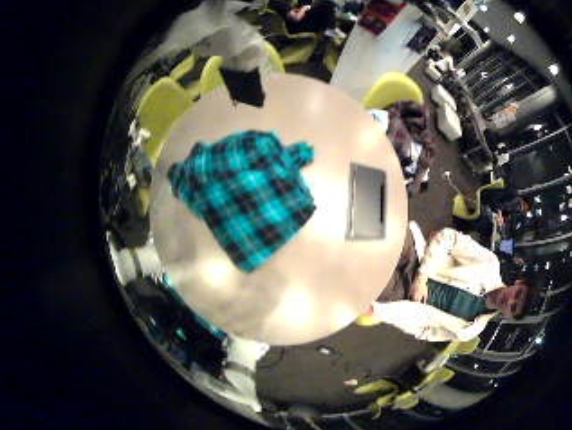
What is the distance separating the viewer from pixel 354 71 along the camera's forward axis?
2.024 ft

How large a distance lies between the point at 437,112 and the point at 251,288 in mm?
3280

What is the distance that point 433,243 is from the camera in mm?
402

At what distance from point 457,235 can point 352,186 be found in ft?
2.078

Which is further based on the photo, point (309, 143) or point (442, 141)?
point (442, 141)

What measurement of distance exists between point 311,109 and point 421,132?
1.951 feet

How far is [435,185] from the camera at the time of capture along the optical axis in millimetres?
960

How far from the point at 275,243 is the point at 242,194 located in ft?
0.404

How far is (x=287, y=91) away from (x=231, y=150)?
0.304 meters

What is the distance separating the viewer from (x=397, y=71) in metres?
0.377

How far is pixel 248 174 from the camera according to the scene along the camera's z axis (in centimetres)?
29.9

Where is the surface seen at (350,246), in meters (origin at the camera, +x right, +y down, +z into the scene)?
(0.169, 0.093, 0.343)

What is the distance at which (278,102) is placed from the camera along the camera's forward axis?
0.367 metres

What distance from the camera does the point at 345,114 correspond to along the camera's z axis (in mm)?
355

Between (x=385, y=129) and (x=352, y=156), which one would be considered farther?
(x=385, y=129)

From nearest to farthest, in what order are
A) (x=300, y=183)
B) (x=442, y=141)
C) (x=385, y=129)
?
(x=300, y=183), (x=385, y=129), (x=442, y=141)

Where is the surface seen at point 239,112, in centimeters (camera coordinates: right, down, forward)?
(-17.9, -30.3, 37.2)

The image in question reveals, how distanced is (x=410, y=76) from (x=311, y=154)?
351.5 centimetres

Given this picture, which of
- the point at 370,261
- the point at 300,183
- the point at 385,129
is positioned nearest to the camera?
the point at 300,183

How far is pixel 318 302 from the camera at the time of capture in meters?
0.344

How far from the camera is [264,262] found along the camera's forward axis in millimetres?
354

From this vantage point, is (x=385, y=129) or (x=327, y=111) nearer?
(x=327, y=111)

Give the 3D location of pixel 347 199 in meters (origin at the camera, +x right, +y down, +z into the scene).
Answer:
(0.166, -0.040, 0.347)
